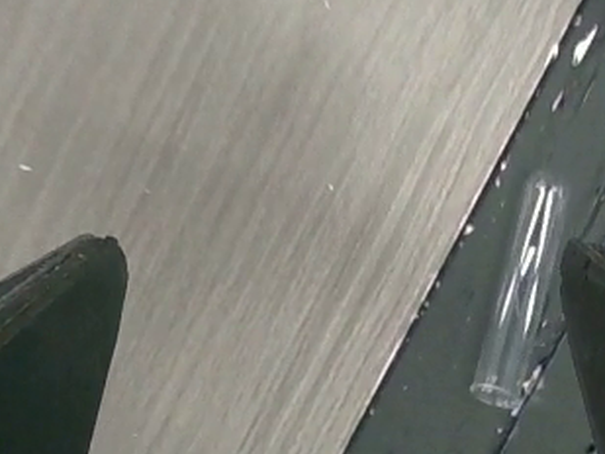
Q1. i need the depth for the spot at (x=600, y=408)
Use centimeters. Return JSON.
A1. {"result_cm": 12.7}

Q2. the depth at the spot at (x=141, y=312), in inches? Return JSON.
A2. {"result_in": 13.0}

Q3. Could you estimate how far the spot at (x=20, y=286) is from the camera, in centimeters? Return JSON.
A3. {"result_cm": 11.7}

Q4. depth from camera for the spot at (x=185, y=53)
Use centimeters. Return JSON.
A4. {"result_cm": 31.3}

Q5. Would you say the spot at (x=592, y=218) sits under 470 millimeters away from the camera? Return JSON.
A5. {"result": true}

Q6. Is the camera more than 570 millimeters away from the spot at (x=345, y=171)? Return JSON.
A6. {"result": false}

